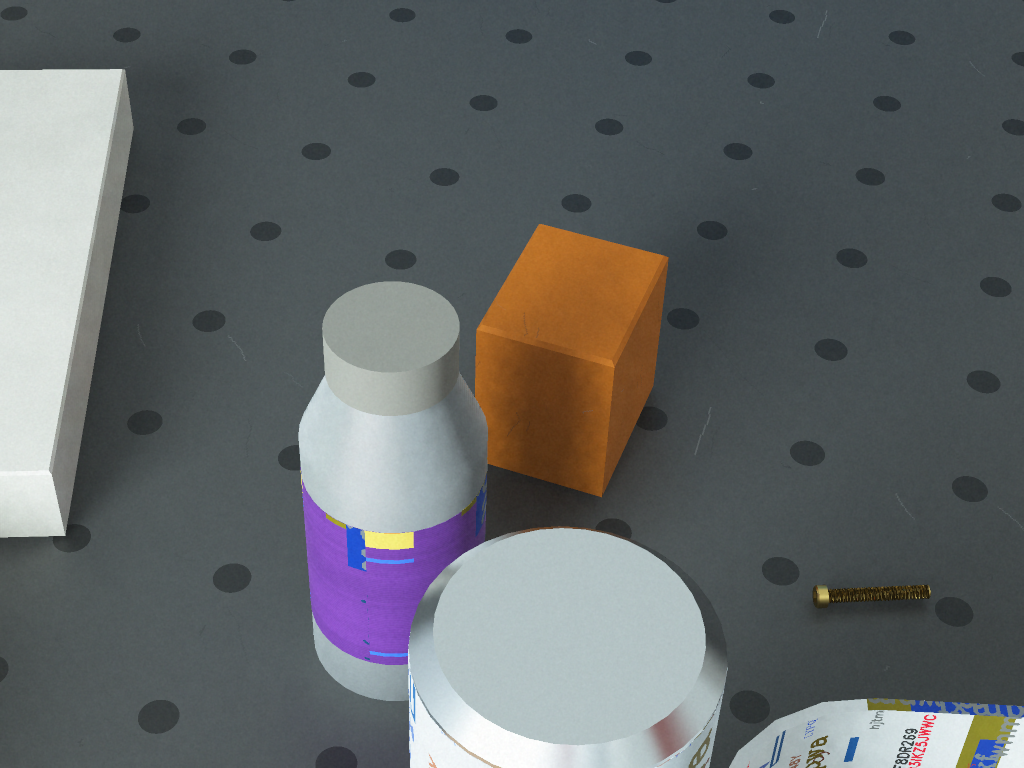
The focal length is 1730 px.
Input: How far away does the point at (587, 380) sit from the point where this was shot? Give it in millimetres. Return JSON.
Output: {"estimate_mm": 459}
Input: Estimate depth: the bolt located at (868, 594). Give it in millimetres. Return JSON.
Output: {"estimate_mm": 460}
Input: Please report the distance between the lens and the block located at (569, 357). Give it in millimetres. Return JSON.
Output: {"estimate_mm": 456}
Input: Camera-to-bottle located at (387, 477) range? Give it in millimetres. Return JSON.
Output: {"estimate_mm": 383}
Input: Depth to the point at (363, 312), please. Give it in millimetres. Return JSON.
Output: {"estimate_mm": 381}
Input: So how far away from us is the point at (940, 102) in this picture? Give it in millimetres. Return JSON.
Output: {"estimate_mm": 638}
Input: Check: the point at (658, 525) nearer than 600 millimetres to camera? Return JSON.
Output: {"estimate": true}
